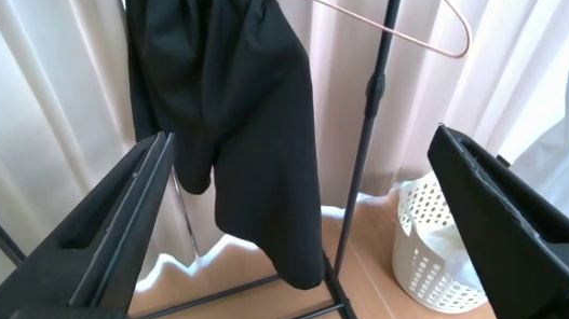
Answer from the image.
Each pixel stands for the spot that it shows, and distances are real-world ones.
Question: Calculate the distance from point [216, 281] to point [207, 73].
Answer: I'd say 100 cm.

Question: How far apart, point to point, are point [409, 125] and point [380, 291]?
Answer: My estimate is 60 cm.

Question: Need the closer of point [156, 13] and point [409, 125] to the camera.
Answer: Point [156, 13] is nearer.

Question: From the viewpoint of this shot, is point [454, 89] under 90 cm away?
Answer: No

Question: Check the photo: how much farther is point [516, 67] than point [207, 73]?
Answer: Around 77 cm, I think.

